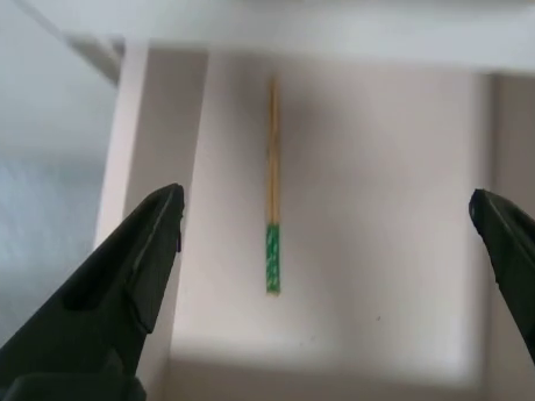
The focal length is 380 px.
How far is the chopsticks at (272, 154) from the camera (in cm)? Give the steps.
Physical span ≈ 24.4 cm
Endpoints: (272, 77), (272, 293)
Apparent span = 293 − 77 = 216 px
Depth = focal length × physical span ÷ apparent span = 380 × 24.4 ÷ 216 = 42.9 cm
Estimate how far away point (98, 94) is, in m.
0.332
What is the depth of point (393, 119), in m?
0.425
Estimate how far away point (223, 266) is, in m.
0.423
